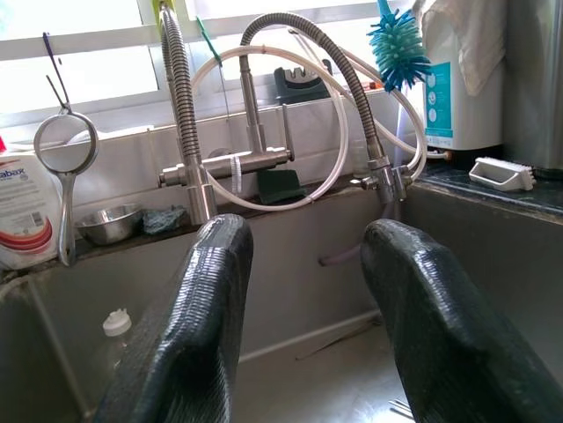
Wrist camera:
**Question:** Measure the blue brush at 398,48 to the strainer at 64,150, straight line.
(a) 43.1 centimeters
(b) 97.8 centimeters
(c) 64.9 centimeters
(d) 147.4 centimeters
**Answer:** (a) 43.1 centimeters

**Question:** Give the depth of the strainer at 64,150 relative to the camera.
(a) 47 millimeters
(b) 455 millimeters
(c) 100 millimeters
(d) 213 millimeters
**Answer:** (b) 455 millimeters

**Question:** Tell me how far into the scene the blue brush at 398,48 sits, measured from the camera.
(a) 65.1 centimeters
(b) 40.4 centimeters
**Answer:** (b) 40.4 centimeters

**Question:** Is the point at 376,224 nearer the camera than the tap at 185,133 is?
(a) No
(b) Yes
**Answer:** (b) Yes

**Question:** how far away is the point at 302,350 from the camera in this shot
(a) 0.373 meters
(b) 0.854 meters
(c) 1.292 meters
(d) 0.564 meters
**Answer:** (d) 0.564 meters

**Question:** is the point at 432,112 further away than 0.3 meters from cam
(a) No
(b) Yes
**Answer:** (b) Yes

